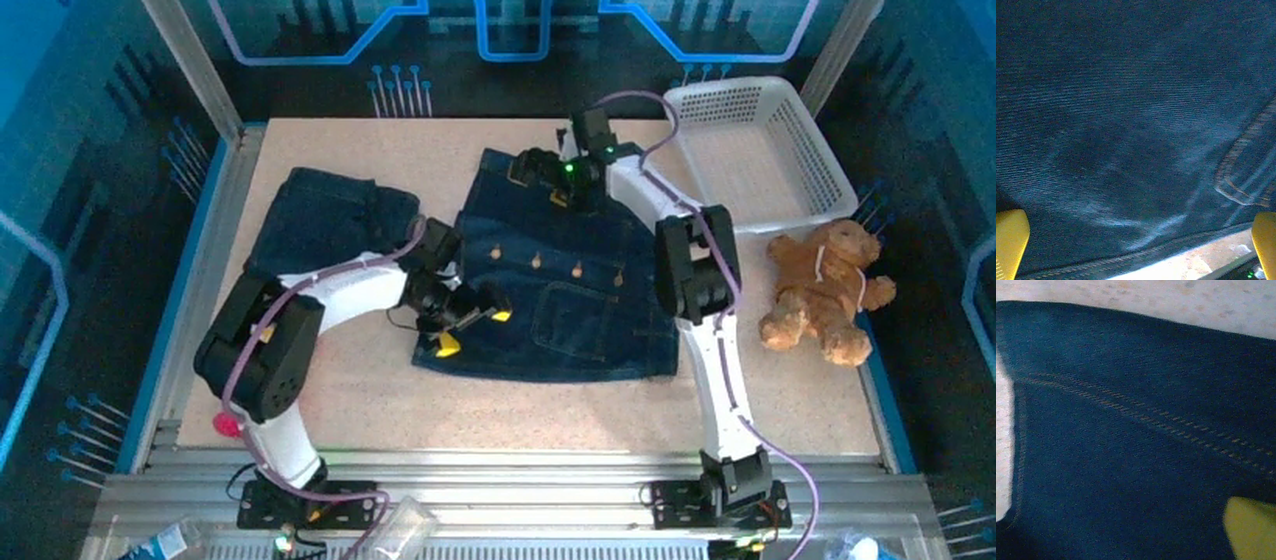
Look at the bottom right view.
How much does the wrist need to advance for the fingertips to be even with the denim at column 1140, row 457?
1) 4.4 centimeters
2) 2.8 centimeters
2) 2.8 centimeters
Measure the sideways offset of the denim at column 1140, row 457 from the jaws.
Right by 1.6 centimeters.
